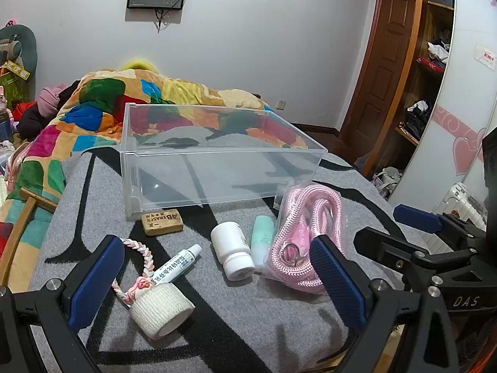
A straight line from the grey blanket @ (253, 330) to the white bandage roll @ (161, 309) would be 76 millimeters long.
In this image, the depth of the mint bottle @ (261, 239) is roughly 208 millimeters.
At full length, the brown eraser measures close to 40 millimeters.
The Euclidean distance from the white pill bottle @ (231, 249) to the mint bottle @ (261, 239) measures 42 millimeters.
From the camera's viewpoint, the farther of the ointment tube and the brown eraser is the brown eraser.
